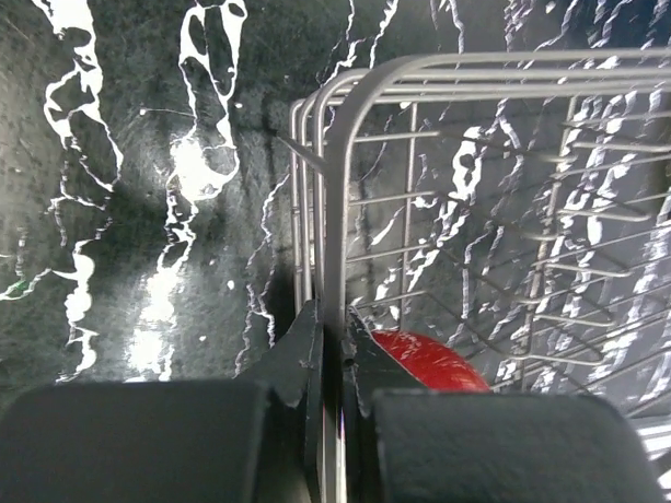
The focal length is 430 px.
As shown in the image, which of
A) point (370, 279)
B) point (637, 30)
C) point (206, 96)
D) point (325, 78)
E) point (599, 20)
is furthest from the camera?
point (637, 30)

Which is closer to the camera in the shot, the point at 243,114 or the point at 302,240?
the point at 243,114

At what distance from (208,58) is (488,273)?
0.751ft

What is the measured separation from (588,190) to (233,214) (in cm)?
29.0

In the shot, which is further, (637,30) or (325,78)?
(637,30)

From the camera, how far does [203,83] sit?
0.589 ft

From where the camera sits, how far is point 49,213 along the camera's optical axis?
165mm

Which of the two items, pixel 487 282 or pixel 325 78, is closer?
pixel 325 78

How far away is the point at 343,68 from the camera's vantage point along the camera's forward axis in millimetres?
209

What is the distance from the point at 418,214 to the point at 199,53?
147mm

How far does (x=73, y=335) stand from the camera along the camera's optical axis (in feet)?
0.59

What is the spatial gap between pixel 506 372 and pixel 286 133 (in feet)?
0.90

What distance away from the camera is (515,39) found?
259mm

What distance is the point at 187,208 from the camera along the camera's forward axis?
0.19 meters

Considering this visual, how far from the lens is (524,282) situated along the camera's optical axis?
13.03 inches

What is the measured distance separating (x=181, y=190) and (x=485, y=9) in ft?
0.65

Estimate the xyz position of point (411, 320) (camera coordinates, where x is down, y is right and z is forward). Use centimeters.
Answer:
(4.6, 5.0, 27.9)

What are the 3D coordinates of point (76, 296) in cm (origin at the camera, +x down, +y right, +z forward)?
(1.9, -10.8, 17.7)

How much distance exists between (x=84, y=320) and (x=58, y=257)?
0.097ft

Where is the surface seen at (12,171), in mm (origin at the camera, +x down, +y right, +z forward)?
(-29, -117, 156)

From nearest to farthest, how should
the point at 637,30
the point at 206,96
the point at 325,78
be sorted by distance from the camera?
the point at 206,96 → the point at 325,78 → the point at 637,30

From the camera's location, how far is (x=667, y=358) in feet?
1.74

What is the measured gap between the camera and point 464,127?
0.845ft
